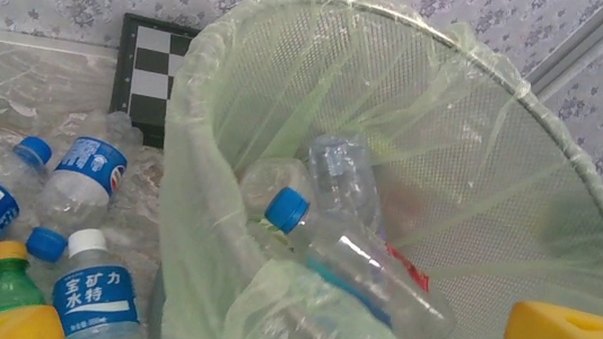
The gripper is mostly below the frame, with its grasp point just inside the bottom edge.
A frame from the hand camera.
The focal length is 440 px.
How would you describe where the bin near column 360, row 11 is, relative to the fingers, on all three gripper axes?
1) left 5.4 centimeters, then down 3.5 centimeters, then forward 25.0 centimeters
2) left 5.4 centimeters, then up 3.5 centimeters, then forward 25.0 centimeters
3) right 5.4 centimeters, then up 3.5 centimeters, then forward 25.0 centimeters
4) right 5.4 centimeters, then down 3.5 centimeters, then forward 25.0 centimeters
3) right 5.4 centimeters, then up 3.5 centimeters, then forward 25.0 centimeters
